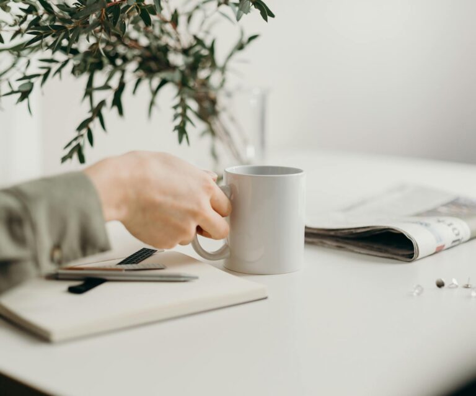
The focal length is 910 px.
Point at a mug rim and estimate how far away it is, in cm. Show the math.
Position in the image: (286, 169)
Opposite edges: (225, 170), (304, 172)
Size in pixels = √((304 − 225)² + (172 − 170)²) = 79 px
Real size ≈ 7.8 cm
Depth = focal length × real size / size in pixels = 910 × 7.8 / 79 = 89.8 cm
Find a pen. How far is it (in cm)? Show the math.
Position in the image: (121, 275)
Opposite edges: (51, 274), (198, 278)
Size in pixels = √((198 − 51)² + (278 − 274)²) = 147 px
Real size ≈ 12.8 cm
Depth = focal length × real size / size in pixels = 910 × 12.8 / 147 = 79.2 cm
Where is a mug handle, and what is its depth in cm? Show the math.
Position in the image: (222, 249)
Opposite edges: (208, 259), (227, 185)
Size in pixels = √((227 − 208)² + (259 − 185)²) = 76 px
Real size ≈ 7.4 cm
Depth = focal length × real size / size in pixels = 910 × 7.4 / 76 = 88.6 cm
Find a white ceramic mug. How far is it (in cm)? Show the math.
Position in the image: (263, 220)
Opposite edges: (253, 273), (274, 166)
Size in pixels = √((274 − 253)² + (273 − 166)²) = 109 px
Real size ≈ 10.3 cm
Depth = focal length × real size / size in pixels = 910 × 10.3 / 109 = 86.0 cm
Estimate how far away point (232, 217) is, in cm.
87.1
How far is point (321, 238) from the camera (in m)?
0.99
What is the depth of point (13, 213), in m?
0.71
